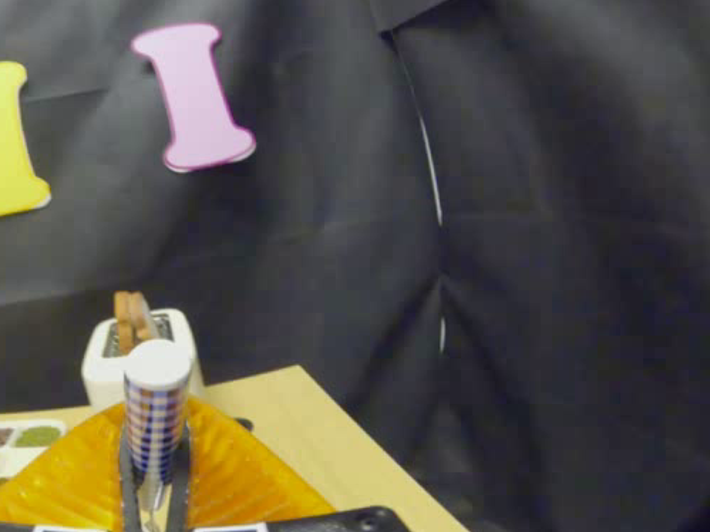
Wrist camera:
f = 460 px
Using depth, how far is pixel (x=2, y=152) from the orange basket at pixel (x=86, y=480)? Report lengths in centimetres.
75.4 cm
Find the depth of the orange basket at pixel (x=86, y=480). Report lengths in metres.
0.083 m
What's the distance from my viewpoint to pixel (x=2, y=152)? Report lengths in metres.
0.566 m
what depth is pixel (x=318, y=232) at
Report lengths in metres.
0.841 m
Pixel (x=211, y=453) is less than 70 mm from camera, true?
No
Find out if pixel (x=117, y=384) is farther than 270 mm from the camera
Yes
